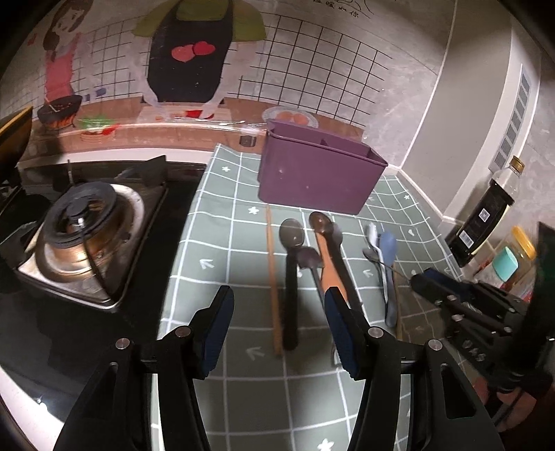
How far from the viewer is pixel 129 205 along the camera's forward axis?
23.8 cm

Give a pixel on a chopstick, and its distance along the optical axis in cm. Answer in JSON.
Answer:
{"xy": [272, 273], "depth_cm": 22.9}

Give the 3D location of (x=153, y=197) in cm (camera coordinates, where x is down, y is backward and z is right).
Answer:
(-5.0, -25.2, -16.9)

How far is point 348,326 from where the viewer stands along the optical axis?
0.082 metres

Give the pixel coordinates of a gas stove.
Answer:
(83, 228)

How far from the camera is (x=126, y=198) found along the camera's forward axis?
0.244 meters

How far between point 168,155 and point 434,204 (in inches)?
22.49

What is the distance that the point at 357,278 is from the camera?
0.822 feet

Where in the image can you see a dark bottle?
(486, 215)

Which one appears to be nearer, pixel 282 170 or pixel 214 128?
pixel 282 170

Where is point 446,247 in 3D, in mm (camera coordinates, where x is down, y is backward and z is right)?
(26, -322, 330)

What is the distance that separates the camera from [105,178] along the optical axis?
264 millimetres

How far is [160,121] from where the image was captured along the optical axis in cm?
35.4

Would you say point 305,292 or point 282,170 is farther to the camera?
point 282,170

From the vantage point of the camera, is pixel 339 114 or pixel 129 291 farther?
pixel 339 114

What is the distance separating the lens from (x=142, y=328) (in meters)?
0.145

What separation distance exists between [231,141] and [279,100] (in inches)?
5.08

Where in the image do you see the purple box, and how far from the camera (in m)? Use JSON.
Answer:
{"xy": [319, 173], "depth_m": 0.287}

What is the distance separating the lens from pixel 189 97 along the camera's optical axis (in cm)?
33.2

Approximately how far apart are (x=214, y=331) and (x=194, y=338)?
0.44 inches

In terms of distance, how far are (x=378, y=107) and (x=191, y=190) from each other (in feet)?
1.380
